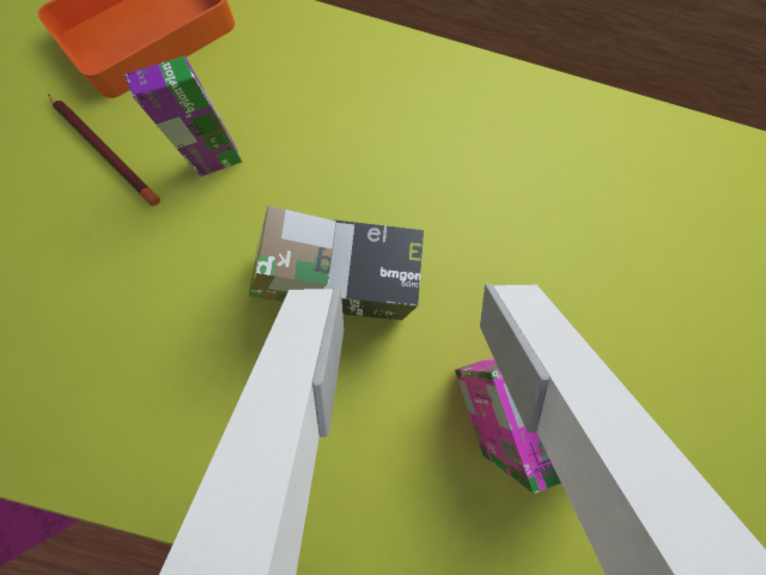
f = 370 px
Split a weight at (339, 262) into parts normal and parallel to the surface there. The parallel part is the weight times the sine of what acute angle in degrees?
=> 0
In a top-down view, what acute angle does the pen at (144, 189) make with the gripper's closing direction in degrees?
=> 45
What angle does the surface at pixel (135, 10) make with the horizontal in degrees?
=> 0
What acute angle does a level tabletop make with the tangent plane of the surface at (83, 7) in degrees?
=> 90
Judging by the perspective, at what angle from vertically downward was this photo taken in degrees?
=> 12
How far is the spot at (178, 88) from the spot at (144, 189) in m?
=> 0.117
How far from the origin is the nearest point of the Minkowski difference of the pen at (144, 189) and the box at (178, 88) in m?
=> 0.039
